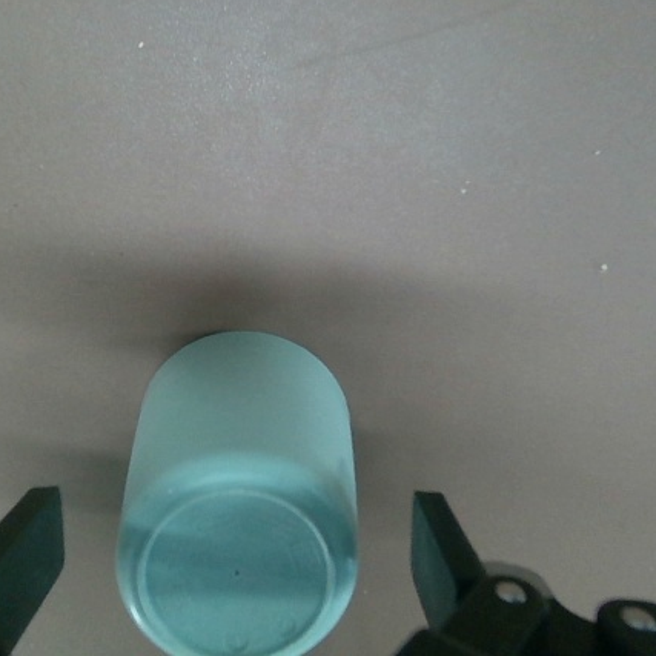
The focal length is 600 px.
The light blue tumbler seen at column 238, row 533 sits 13 cm from the camera.
